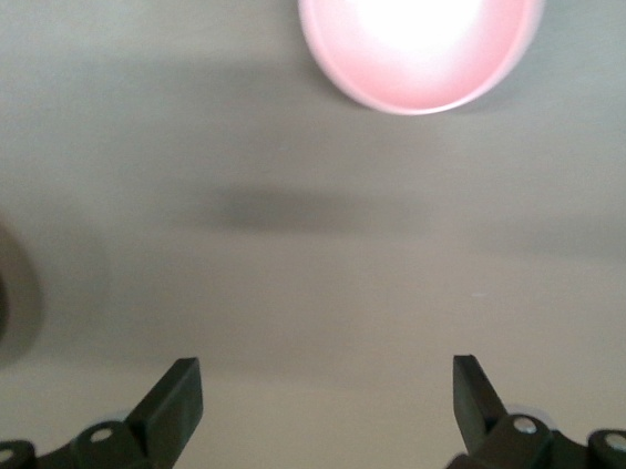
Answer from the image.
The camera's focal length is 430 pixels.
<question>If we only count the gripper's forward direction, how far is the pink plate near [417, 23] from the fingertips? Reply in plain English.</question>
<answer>0.149 m along the approach axis.</answer>
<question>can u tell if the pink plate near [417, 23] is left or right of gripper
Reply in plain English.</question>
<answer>Easy: right.</answer>
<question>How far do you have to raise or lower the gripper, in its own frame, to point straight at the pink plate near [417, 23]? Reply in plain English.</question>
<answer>0.168 m up.</answer>
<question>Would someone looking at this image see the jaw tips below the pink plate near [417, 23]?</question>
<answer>Yes.</answer>
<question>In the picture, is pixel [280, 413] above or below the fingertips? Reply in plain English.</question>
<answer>In the picture, pixel [280, 413] is below the fingertips.</answer>
